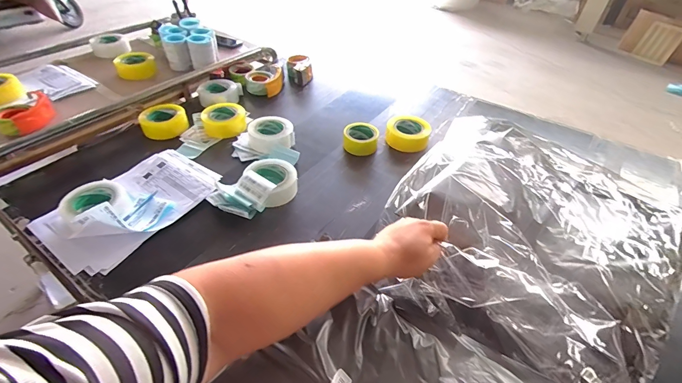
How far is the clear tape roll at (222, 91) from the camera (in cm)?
98.8
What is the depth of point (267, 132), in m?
0.883
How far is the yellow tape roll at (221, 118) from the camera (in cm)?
91.0
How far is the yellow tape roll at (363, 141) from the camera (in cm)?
93.8
